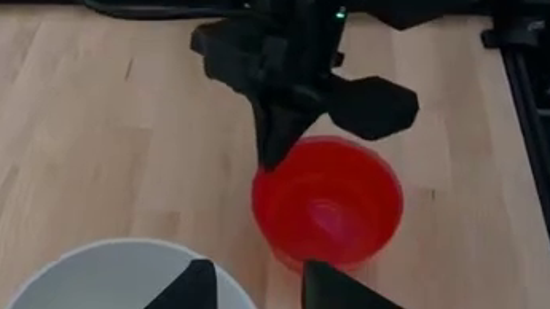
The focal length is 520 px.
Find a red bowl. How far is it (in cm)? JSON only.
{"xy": [329, 201], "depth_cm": 45.0}
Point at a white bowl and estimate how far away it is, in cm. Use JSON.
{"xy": [74, 308], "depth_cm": 31.1}
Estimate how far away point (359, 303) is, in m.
0.083
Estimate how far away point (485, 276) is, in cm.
44.3
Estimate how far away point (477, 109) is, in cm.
54.1
